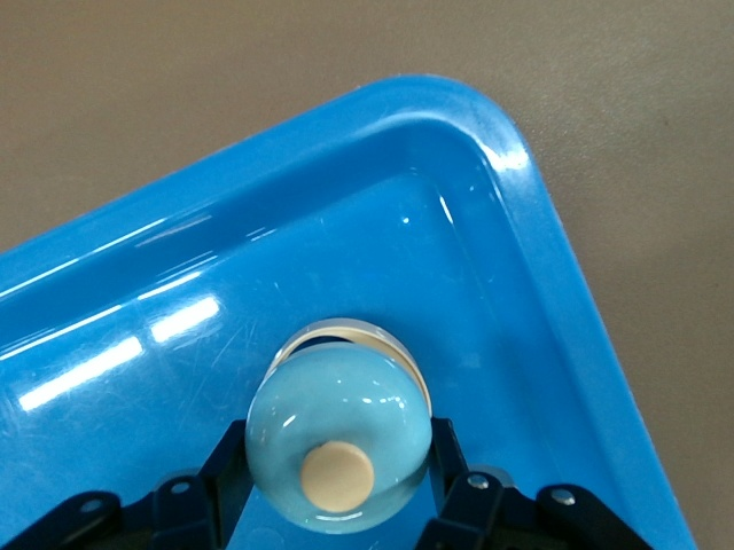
In the real scene, pixel <31, 172> and pixel <600, 382> are separated by 21.2 centimeters, point to point.
In the real scene, pixel <251, 123> and pixel <701, 523> are separated by 22.3 centimeters, point to point.
In the real scene, pixel <241, 311> and pixel <428, 423> are separated by 7.8 centimeters, point to point.
